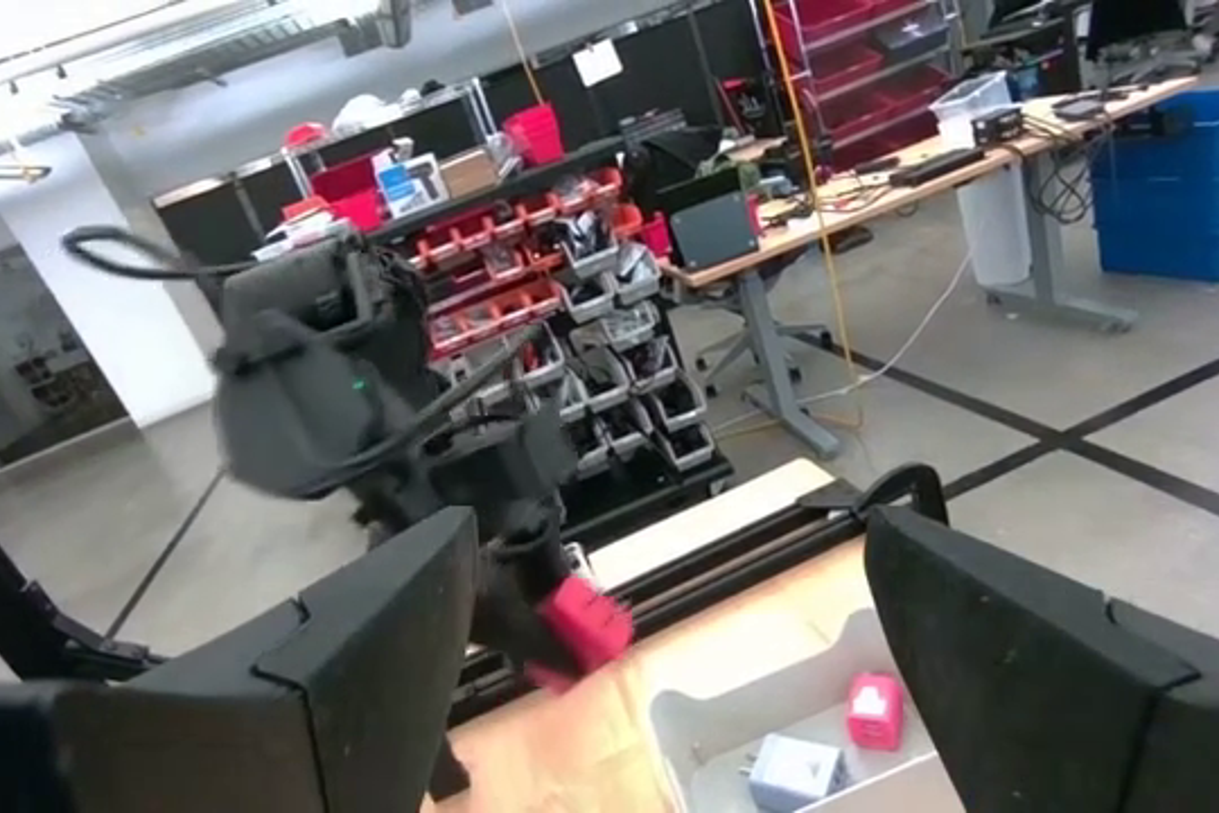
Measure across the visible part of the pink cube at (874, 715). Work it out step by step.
Actual span ≈ 5.1 cm
Opposite edges: (874, 674), (874, 748)
Apparent span = 748 − 674 = 74 px
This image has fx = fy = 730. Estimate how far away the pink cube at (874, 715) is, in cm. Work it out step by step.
Depth = focal length × actual span / apparent span = 730 × 5.1 / 74 = 50.3 cm
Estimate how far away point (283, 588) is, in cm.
290.1
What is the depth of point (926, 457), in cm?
233.0
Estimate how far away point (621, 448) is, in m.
2.36
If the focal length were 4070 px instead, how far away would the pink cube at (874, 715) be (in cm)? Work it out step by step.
Depth = focal length × actual span / apparent span = 4070 × 5.1 / 74 = 280.5 cm
